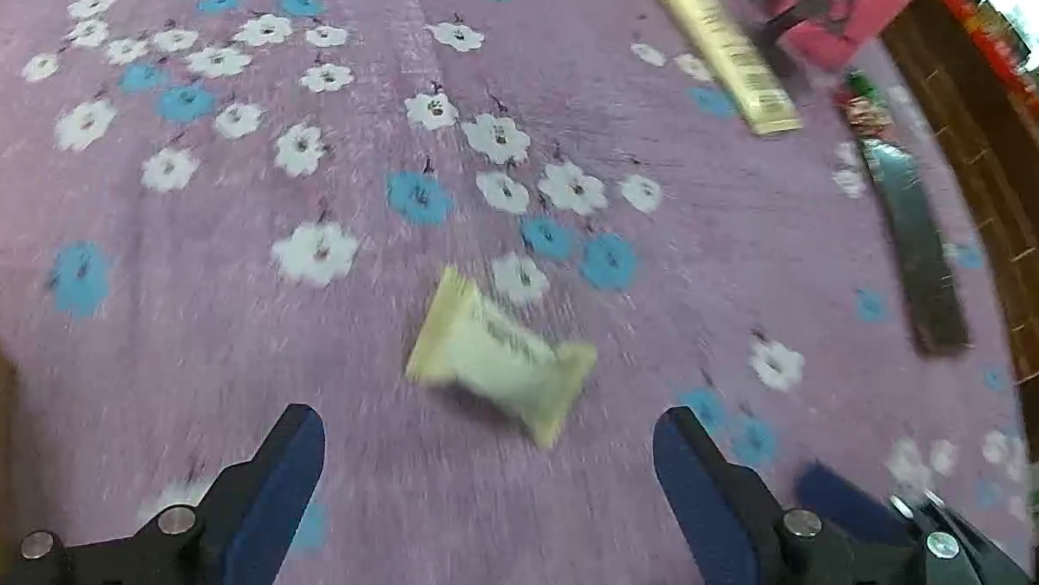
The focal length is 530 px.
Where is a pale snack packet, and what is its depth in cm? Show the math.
Position in the image: (498, 353)
Edges: (425, 320), (577, 398)
Size in the image = √((577 − 425)² + (398 − 320)²) = 171 px
Real size ≈ 5.4 cm
Distance from the camera = focal length × real size ÷ size in the image = 530 × 5.4 ÷ 171 = 16.7 cm
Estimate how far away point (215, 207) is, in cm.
16.3
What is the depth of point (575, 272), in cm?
19.3
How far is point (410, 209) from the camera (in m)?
0.184
